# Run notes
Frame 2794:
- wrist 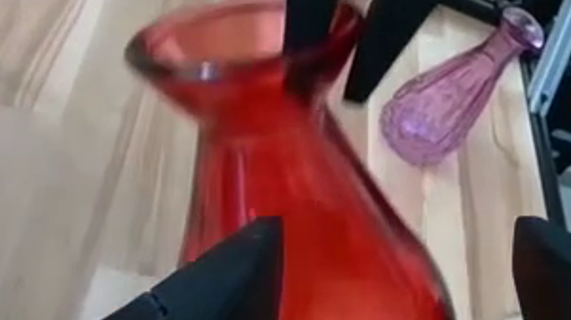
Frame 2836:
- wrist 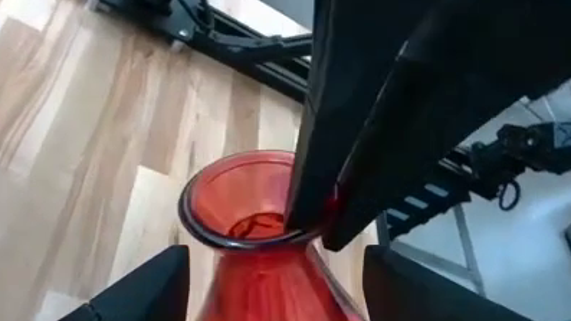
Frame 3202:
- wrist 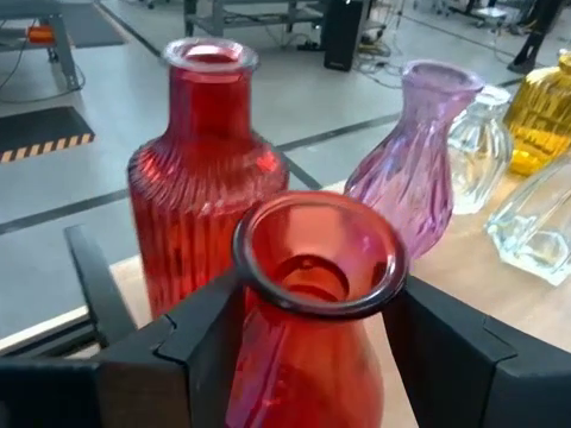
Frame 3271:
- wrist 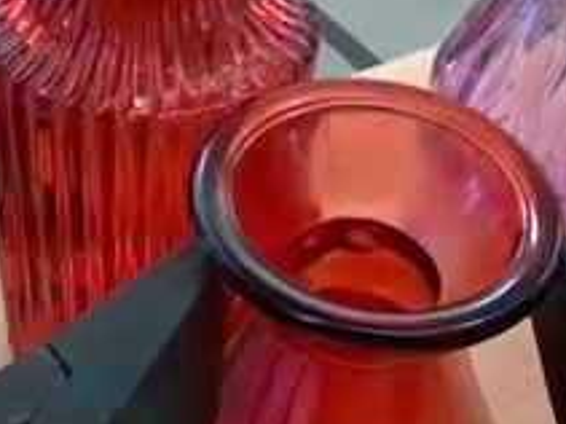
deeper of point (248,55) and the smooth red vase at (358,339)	point (248,55)
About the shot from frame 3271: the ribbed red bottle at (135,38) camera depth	13.2 cm
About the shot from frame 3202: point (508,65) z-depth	369.8 cm
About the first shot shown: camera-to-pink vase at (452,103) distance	47.2 cm
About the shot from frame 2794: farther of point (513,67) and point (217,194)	point (513,67)
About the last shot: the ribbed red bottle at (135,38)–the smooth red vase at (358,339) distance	6.5 cm
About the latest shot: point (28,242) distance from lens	15.6 cm
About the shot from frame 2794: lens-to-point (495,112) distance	57.7 cm
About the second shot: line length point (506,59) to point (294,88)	55.6 cm
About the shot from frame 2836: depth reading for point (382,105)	11.7 cm
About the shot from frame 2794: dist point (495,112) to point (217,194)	50.9 cm
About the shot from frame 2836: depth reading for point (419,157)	10.8 cm
